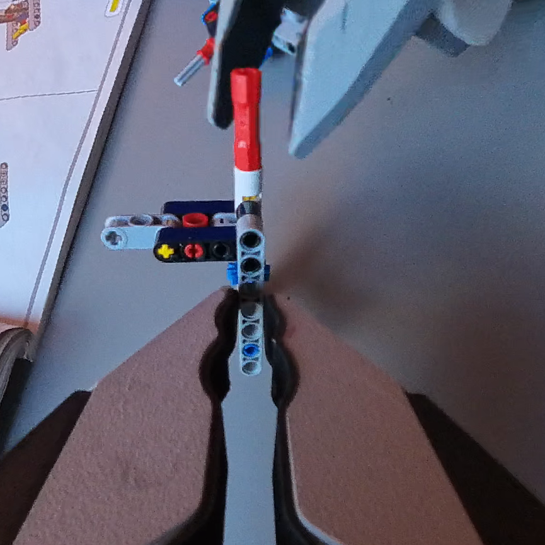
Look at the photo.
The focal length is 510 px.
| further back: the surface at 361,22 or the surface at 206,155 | The surface at 206,155 |
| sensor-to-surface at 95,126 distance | 25.8 centimeters |
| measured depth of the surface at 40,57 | 29.6 centimeters |
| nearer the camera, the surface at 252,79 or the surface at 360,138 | The surface at 252,79 |
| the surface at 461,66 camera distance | 22.0 centimeters |
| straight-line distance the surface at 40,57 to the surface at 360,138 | 19.3 centimeters |
